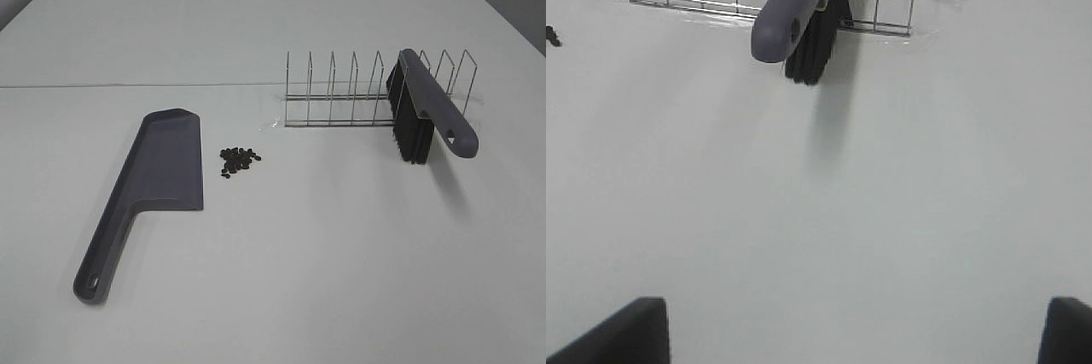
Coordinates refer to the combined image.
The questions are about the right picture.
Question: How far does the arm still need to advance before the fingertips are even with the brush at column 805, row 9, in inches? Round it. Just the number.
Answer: 12

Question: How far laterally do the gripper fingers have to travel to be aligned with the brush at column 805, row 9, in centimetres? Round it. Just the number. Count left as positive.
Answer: 3

